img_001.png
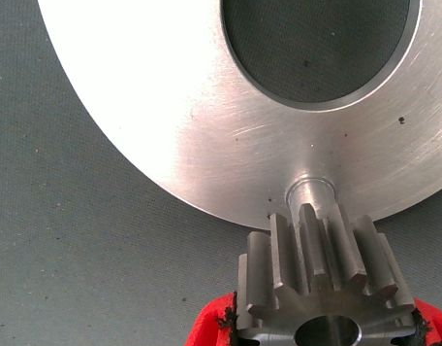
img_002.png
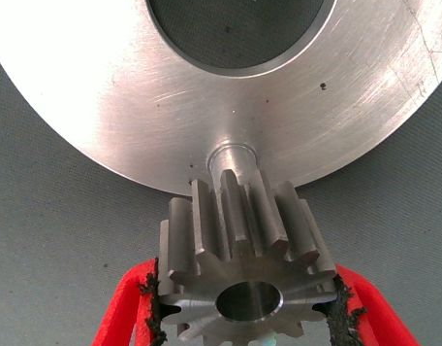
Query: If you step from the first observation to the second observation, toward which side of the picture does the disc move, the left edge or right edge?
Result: Left edge
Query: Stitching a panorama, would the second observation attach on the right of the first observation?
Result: Yes
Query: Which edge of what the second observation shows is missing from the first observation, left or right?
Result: Right
